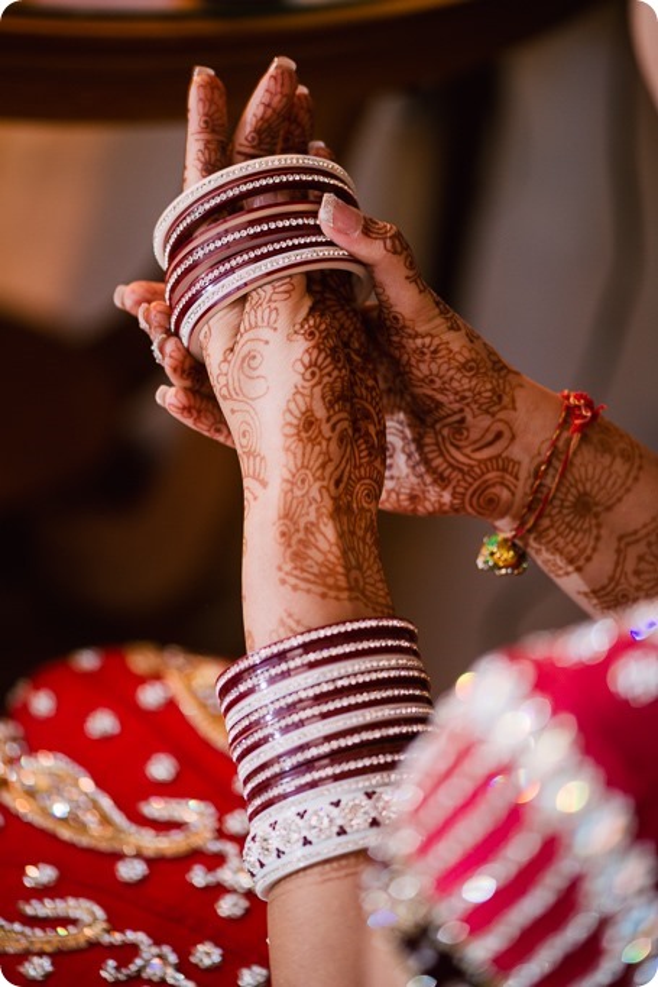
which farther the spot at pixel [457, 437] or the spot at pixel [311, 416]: the spot at pixel [457, 437]
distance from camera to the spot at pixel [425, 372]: 66.5 centimeters
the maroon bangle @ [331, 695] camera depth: 53.1 centimeters
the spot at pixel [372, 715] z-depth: 53.0 centimeters
